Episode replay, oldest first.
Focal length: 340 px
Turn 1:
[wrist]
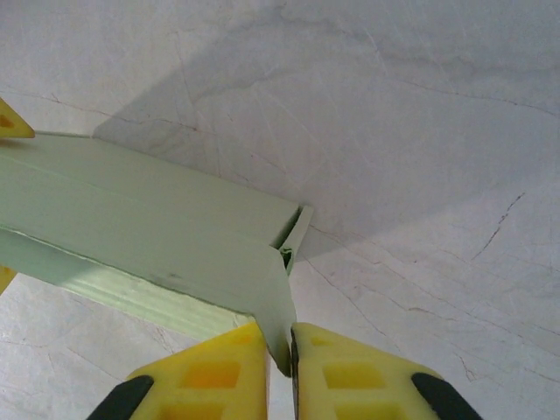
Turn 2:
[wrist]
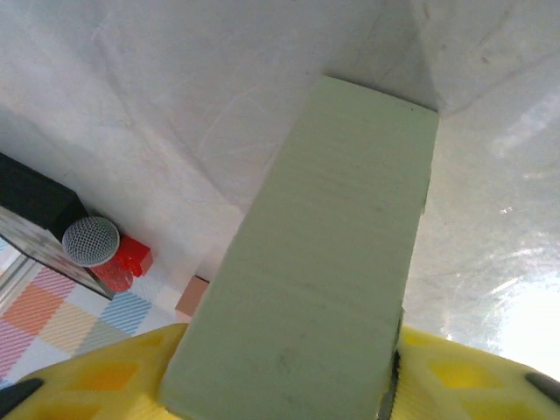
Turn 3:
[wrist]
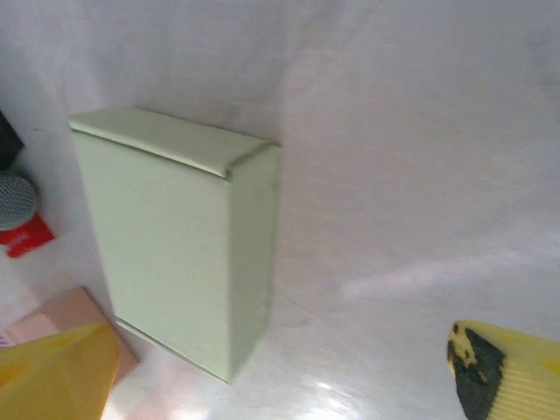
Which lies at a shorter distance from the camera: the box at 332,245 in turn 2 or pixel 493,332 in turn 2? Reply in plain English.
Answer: Looks like the box at 332,245 in turn 2.
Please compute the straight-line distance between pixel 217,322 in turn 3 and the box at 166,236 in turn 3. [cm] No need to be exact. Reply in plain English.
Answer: 6 cm
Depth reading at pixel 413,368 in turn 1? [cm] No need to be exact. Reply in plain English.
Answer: Roughly 7 cm.
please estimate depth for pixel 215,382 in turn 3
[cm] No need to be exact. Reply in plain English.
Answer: 31 cm.
